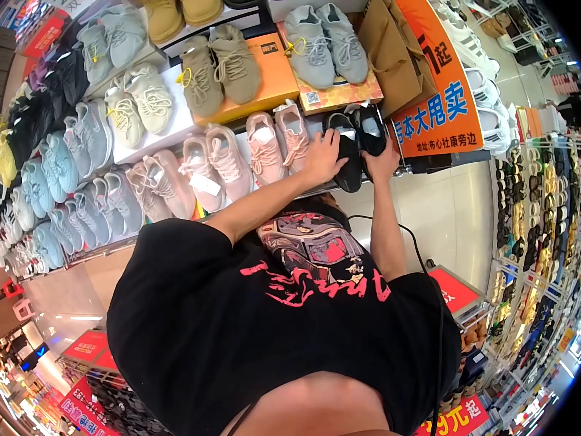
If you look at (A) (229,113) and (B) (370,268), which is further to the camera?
(A) (229,113)

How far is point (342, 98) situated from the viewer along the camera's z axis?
526 millimetres

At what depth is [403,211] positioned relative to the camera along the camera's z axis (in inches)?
60.21

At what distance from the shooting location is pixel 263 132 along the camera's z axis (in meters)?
0.530

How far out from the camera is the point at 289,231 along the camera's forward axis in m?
0.411

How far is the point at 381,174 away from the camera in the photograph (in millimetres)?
523

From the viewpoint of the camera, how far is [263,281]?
0.235 metres

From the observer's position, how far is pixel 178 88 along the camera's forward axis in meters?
0.482

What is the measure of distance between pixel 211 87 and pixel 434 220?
173.8 centimetres

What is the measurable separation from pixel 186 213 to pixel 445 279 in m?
1.617

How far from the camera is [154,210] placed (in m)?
0.607

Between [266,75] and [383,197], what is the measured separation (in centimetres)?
43.3

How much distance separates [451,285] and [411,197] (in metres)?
0.715

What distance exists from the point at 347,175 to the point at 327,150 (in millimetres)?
112

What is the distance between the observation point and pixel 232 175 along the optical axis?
594 millimetres

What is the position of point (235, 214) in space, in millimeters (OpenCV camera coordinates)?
(-99, -6, 396)

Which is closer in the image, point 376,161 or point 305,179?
point 305,179

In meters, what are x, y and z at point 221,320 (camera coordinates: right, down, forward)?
(-0.058, 0.089, 0.174)

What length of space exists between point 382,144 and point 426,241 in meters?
1.342

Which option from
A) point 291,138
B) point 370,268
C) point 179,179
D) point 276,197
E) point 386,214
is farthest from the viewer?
point 179,179

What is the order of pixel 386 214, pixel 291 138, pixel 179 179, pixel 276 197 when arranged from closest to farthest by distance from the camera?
pixel 276 197
pixel 386 214
pixel 291 138
pixel 179 179

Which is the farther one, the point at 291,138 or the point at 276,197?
the point at 291,138

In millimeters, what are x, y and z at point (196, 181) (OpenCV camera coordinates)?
(-261, -101, 578)
